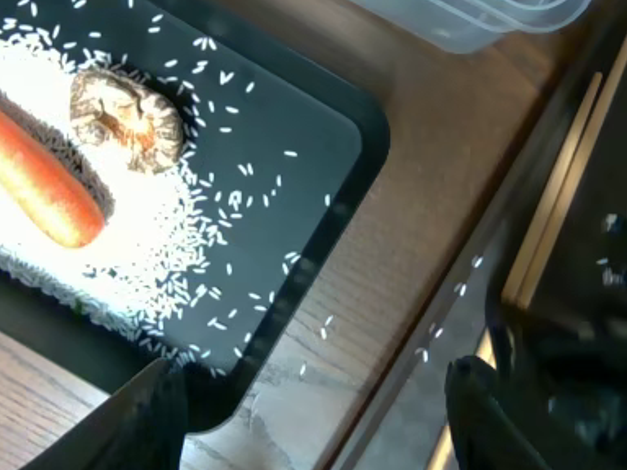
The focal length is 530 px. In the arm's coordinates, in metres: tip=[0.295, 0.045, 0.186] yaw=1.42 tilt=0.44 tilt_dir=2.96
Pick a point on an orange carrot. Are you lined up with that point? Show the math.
Orange carrot: pixel (54, 198)
Spot straight below the gripper: (309, 254)
Gap right in the picture ≈ -0.126 m
Gap up in the picture ≈ 0.028 m
Picture right, in the arm's axes = (cos(yaw), sin(yaw)) = (cos(1.42), sin(1.42)) = (0.150, 0.989)
Picture up, in the arm's axes = (-sin(yaw), cos(yaw)) = (-0.989, 0.150)
Move = gap right × picture right + gap up × picture up = -0.126 × (0.150, 0.989) + 0.028 × (-0.989, 0.150) = (-0.047, -0.120) m
Goal = tip + move = (0.295, 0.045) + (-0.047, -0.120) = (0.248, -0.075) m
Distance to move = √((-0.047)² + (-0.120)²) = 0.129 m
Lined up (within 0.02 m)? 0.129 ≥ 0.02, so no
